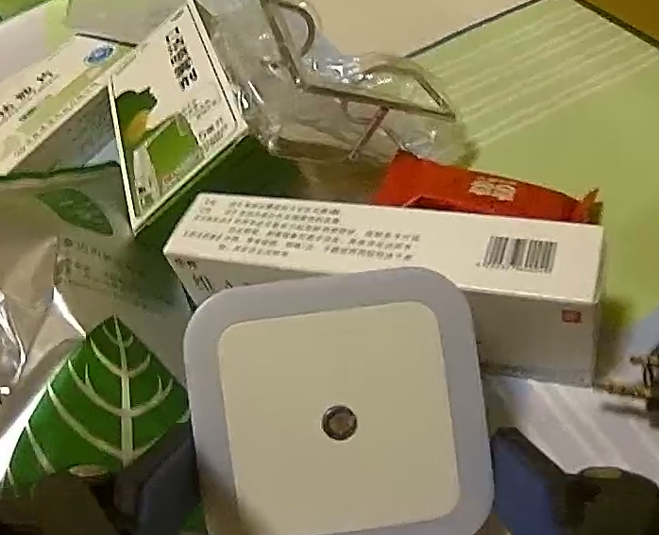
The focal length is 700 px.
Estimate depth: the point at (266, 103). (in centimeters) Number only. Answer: 20.7
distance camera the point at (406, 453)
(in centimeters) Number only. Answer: 11.8
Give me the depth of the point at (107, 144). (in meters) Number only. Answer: 0.303
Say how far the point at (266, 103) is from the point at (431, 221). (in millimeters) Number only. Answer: 72
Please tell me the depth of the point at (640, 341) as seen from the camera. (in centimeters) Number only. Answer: 17.4
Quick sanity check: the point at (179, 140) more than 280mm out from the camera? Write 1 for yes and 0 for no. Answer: 0
